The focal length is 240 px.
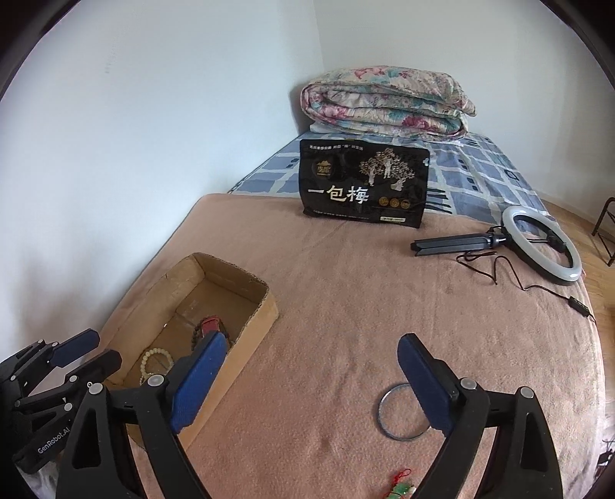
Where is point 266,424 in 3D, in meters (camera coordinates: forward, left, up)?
(0.222, 0.049, -0.179)

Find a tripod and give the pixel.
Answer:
(542, 244)

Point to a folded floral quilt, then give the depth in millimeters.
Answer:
[384,102], 764 millimeters

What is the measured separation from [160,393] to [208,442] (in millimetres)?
230

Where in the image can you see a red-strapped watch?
(210, 324)

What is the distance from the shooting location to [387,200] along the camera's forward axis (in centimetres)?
39.5

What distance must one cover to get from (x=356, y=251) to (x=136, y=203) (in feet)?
1.508

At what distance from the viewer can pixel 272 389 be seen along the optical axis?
9.95 inches

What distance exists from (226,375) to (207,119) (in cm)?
61.3

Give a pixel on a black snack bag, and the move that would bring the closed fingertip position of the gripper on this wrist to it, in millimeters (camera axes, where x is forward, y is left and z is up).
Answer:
[363,182], offset (273, -98, 188)

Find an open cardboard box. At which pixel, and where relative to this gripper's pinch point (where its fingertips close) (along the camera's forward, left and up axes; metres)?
(265, 307), offset (0.149, 0.053, -0.013)

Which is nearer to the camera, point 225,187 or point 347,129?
point 225,187

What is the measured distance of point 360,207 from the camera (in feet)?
1.376

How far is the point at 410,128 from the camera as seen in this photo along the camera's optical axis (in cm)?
81.2

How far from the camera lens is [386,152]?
355mm

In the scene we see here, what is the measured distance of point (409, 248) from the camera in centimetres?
38.3

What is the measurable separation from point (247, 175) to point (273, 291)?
529 mm

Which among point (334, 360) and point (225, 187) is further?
point (225, 187)

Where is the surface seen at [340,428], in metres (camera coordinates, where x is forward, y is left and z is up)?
(0.211, -0.034, -0.174)

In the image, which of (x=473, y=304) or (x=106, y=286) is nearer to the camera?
(x=473, y=304)

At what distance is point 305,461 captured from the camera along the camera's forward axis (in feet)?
0.618

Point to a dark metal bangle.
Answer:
(400, 413)

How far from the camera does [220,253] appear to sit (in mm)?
430
